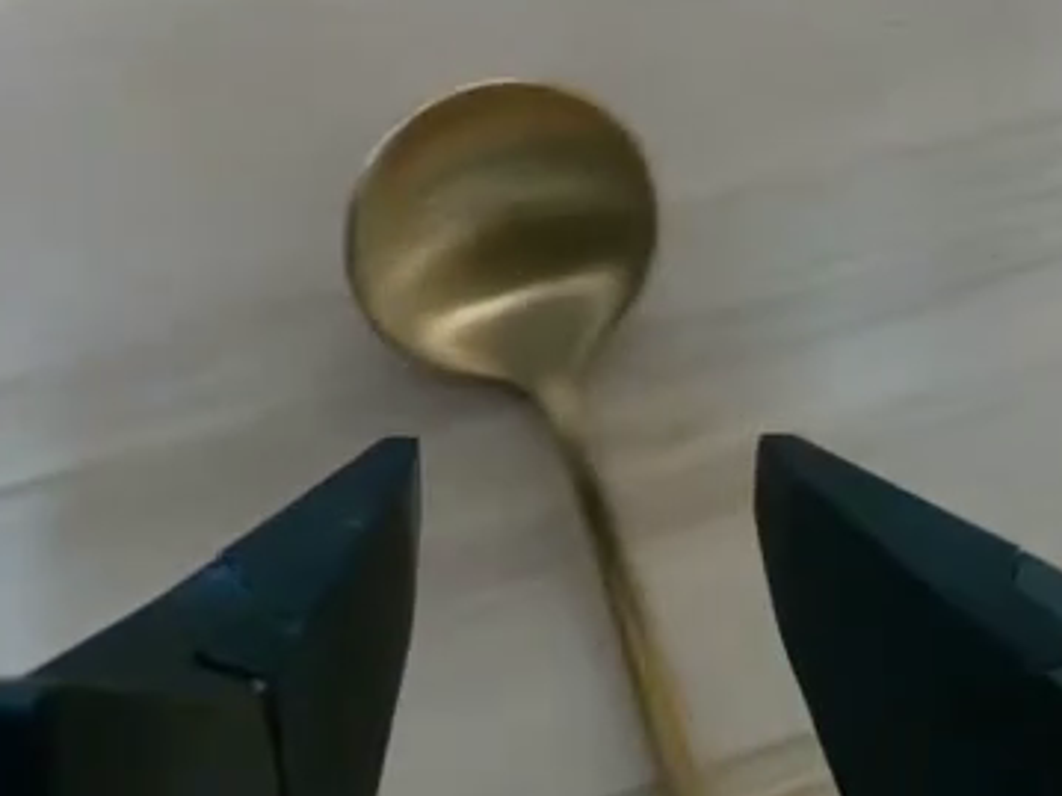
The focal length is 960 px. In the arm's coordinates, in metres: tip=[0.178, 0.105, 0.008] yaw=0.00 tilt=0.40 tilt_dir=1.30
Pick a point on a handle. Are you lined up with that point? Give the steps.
Handle: pixel (628, 619)
Going straight down, the gripper lands at: (568, 464)
Offset right in the picture ≈ 0.008 m
Offset up in the picture ≈ -0.021 m
Picture right, in the arm's axes = (cos(yaw), sin(yaw)) = (cos(0.00), sin(0.00)) = (1.000, 0.000)
Picture up, in the arm's axes = (-sin(yaw), cos(yaw)) = (0.000, 1.000)
Move = offset right × picture right + offset up × picture up = 0.008 × (1.000, 0.000) + (-0.021) × (0.000, 1.000) = (0.008, -0.021) m
New position = tip + move = (0.178, 0.105) + (0.008, -0.021) = (0.186, 0.084) m
Distance to move = √(0.008² + (-0.021)²) = 0.022 m
Lined up (within 0.02 m)? 0.022 ≥ 0.02, so no
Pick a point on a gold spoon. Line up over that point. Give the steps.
Gold spoon: pixel (510, 247)
Going straight down, the gripper lands at: (568, 464)
Offset right in the picture ≈ -0.009 m
Offset up in the picture ≈ 0.028 m
Picture right, in the arm's axes = (cos(yaw), sin(yaw)) = (cos(0.00), sin(0.00)) = (1.000, 0.000)
Picture up, in the arm's axes = (-sin(yaw), cos(yaw)) = (0.000, 1.000)
Move = offset right × picture right + offset up × picture up = -0.009 × (1.000, 0.000) + 0.028 × (0.000, 1.000) = (-0.009, 0.028) m
New position = tip + move = (0.178, 0.105) + (-0.009, 0.028) = (0.169, 0.133) m
Distance to move = √((-0.009)² + 0.028²) = 0.029 m
Lined up to begin with (within 0.02 m)? 0.029 ≥ 0.02, so no
